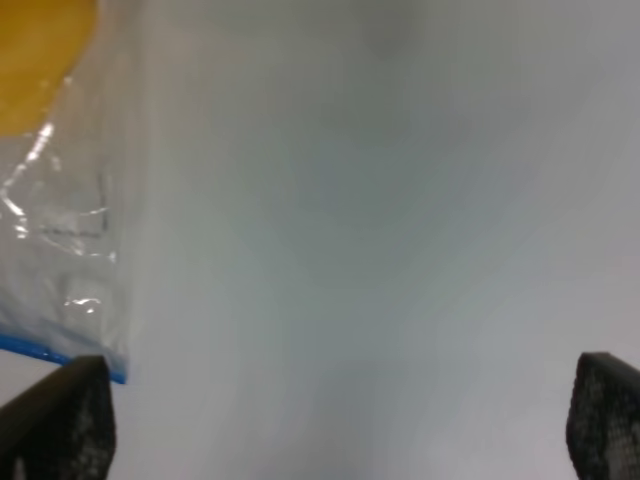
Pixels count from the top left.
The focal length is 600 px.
The approach depth from the fingertips to the yellow produce @ (35, 55) is about twenty-five centimetres.
Seen from the wrist camera, the yellow produce @ (35, 55) is offset from the fingertips by sixteen centimetres to the left.
Measured in the wrist cam image, the yellow produce @ (35, 55)'s vertical distance from the end effector's aim line is four centimetres up.
